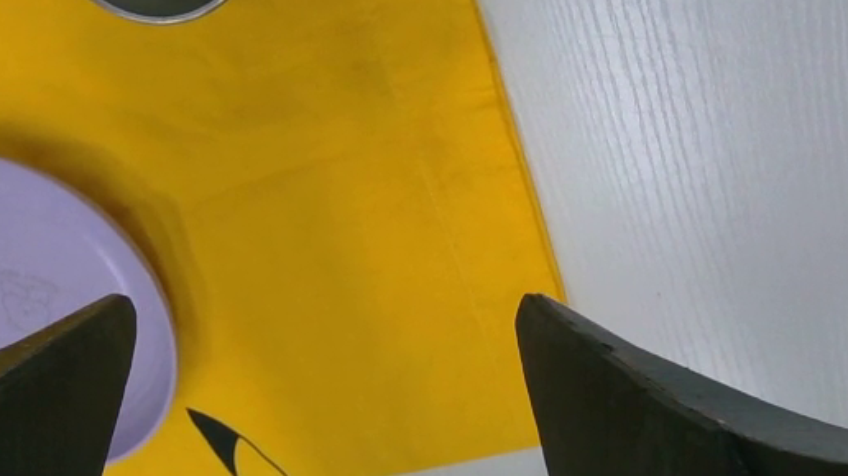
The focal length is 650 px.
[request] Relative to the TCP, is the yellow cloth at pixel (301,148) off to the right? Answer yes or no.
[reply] no
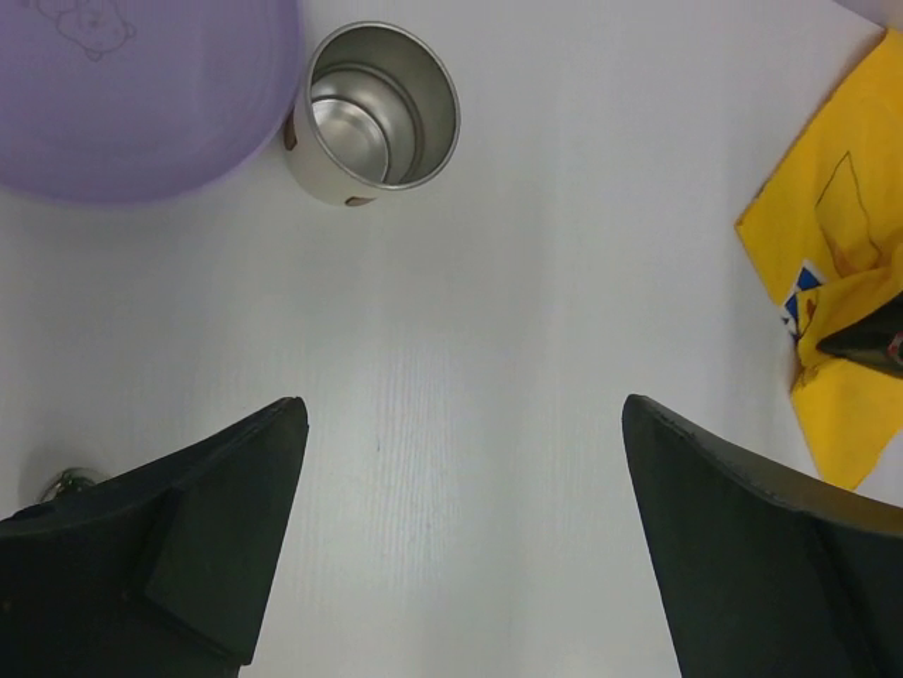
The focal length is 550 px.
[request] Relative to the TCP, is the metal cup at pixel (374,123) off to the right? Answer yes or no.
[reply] no
